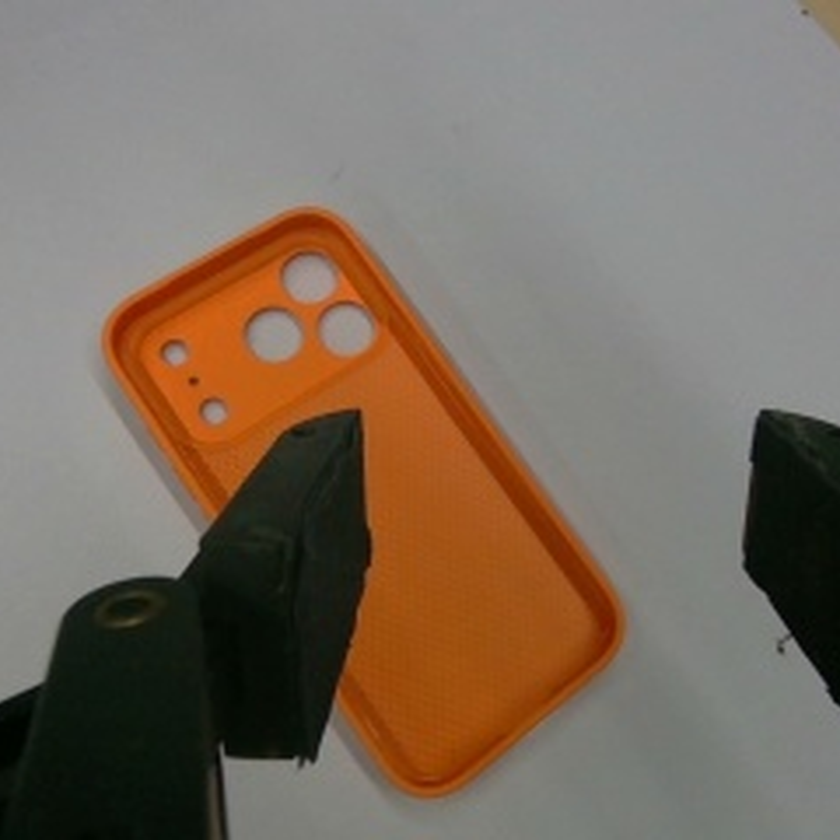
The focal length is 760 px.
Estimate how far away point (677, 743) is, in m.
0.205
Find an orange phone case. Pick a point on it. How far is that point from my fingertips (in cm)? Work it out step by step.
Where the fingertips would meet: at (552, 463), depth ~ 11.2 cm
Orange phone case: at (267, 341), depth ~ 21.8 cm
Forward = object depth - fingertip depth = 21.8 - 11.2 = 10.6 cm
Right of the fingertips ~ -7.3 cm
Down from the fingertips ~ -2.9 cm
Straight-line distance = sqrt(forward**2 + right**2 + down**2) = sqrt(10.6**2 + (-7.3)**2 + (-2.9)**2) = 13.2 cm
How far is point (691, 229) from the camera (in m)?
0.249
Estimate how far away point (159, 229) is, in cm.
22.1
